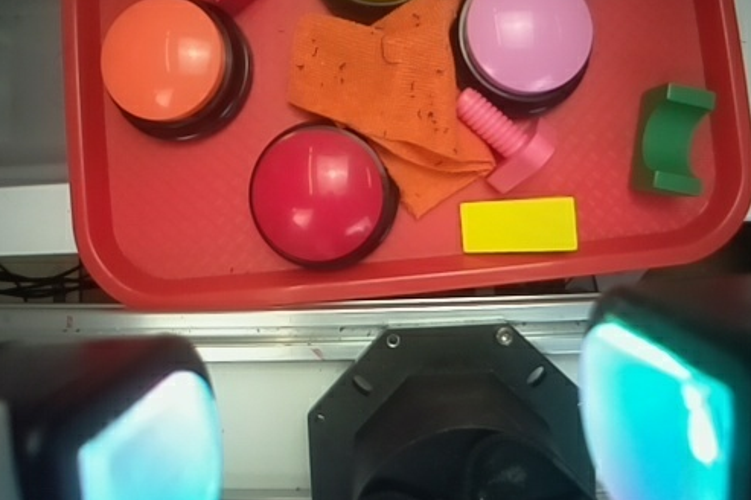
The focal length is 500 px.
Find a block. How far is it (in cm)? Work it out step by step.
Location: (672, 137)
Edge pixels: (664, 193), (681, 85)
Size in pixels = √((681 - 664)² + (193 - 85)²) = 109 px
Actual size ≈ 6.3 cm
Distance = focal length × actual size / size in pixels = 500 × 6.3 / 109 = 28.9 cm
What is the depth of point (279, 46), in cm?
29.9
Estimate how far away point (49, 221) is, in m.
0.31
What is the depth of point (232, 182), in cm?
29.5
